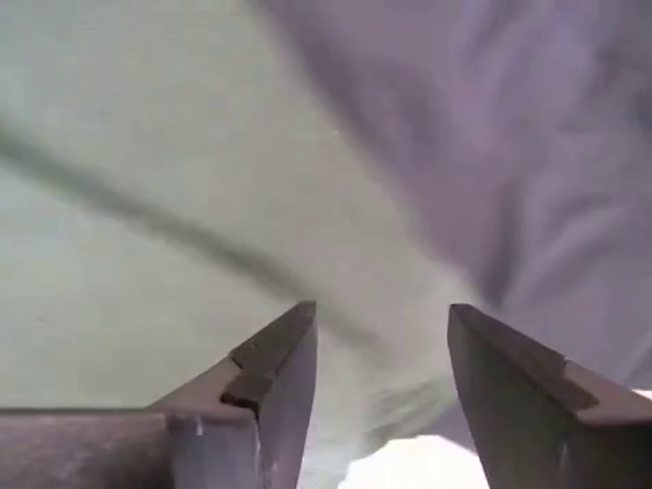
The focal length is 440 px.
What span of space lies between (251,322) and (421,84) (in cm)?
13.5

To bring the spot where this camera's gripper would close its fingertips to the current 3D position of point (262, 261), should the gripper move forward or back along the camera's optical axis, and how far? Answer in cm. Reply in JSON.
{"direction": "forward", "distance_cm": 8.9}

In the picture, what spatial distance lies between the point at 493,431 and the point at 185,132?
0.154 meters

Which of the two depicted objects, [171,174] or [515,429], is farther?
[171,174]

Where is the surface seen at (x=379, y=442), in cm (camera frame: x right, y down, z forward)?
(3.0, 10.9, 23.9)

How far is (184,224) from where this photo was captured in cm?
18.8

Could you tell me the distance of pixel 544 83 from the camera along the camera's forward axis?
0.217 meters

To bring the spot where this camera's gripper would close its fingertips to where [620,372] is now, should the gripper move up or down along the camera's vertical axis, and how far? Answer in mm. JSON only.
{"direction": "down", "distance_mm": 58}

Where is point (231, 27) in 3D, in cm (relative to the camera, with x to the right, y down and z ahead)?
(-3.8, -8.7, 17.7)

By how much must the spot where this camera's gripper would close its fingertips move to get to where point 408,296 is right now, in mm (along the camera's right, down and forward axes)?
(26, 7, 106)

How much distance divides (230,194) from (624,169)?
21.4cm

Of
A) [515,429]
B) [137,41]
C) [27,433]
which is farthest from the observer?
[137,41]

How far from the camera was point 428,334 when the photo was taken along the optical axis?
0.719 ft

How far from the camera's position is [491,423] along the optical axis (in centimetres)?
8.8

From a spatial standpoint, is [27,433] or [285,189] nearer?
[27,433]

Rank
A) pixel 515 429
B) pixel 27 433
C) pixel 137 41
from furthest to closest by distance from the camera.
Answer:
pixel 137 41
pixel 515 429
pixel 27 433

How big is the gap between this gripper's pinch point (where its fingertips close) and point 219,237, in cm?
10.5

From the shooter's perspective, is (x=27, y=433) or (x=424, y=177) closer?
(x=27, y=433)

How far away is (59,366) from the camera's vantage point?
0.643ft

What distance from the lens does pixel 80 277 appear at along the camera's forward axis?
191 millimetres

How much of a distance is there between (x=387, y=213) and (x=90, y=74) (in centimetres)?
13.5

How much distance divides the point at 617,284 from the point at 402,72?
0.596 ft

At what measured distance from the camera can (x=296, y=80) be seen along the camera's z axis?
0.613ft

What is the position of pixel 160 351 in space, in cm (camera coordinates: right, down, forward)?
(-7.5, 4.9, 20.2)

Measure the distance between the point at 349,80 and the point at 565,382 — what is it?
0.158 m

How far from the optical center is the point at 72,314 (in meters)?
0.194

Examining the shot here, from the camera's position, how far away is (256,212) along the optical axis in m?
0.191
